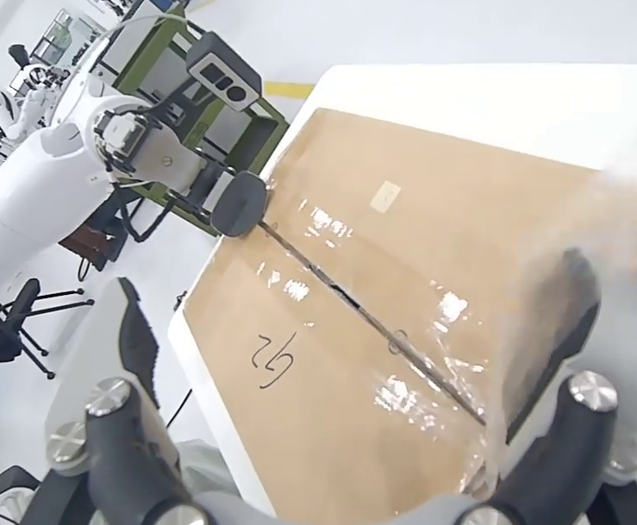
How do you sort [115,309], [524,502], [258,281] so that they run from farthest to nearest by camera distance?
1. [258,281]
2. [115,309]
3. [524,502]

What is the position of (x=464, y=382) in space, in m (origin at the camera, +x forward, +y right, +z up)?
(0.182, 0.065, -0.055)

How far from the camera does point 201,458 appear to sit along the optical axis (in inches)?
35.19

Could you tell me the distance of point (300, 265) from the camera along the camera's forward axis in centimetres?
30.5

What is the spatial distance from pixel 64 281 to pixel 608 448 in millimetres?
3923

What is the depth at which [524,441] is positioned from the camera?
7.2 cm

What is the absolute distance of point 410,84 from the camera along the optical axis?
56.6 centimetres

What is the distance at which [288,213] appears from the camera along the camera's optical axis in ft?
1.136

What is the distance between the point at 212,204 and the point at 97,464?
32.1 cm

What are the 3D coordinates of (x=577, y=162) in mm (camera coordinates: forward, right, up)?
(354, 237, 92)

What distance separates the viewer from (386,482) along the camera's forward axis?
0.622 ft

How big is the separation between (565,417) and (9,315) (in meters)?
3.502

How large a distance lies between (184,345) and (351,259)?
53.0cm

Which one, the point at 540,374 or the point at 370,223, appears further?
the point at 370,223

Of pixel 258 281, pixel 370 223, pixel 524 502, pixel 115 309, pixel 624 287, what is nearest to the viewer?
pixel 524 502

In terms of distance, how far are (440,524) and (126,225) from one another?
134.16 inches

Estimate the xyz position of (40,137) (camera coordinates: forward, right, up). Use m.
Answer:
(0.432, -0.290, 0.129)

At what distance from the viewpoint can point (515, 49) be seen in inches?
55.78

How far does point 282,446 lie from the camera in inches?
9.71

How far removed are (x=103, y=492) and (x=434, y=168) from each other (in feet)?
0.752

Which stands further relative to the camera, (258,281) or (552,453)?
(258,281)

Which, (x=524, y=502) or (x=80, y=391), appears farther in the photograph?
(x=80, y=391)

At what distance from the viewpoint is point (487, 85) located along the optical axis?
47.3 cm
